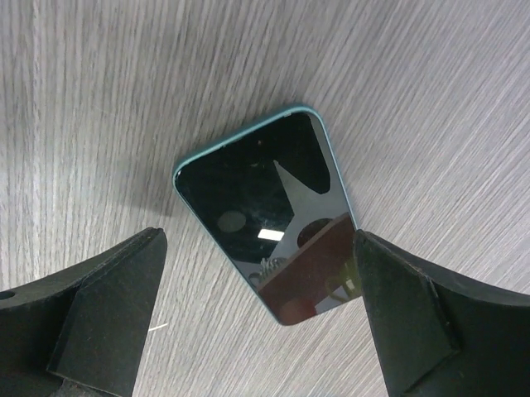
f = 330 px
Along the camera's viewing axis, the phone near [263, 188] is 155 mm out.
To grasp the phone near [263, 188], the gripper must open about 70 mm.
